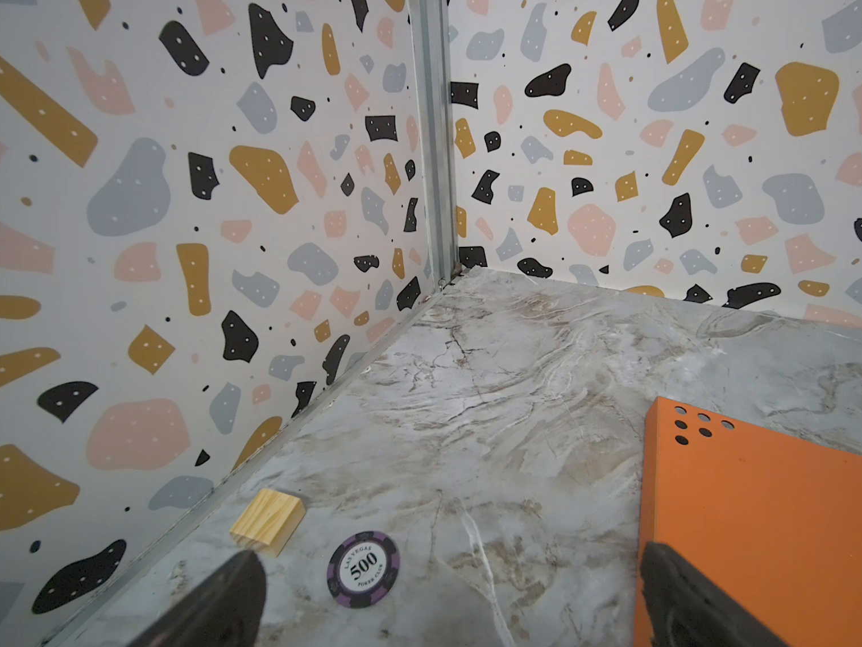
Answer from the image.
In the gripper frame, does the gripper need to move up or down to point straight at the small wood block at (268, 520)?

It's down.

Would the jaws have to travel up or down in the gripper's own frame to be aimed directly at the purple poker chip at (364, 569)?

Move the gripper down.

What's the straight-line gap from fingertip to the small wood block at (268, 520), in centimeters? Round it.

Approximately 18 cm.

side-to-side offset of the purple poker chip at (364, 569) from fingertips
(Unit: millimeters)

My estimate is 48 mm to the left.

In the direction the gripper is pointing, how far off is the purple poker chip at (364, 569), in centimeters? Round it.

8 cm more.

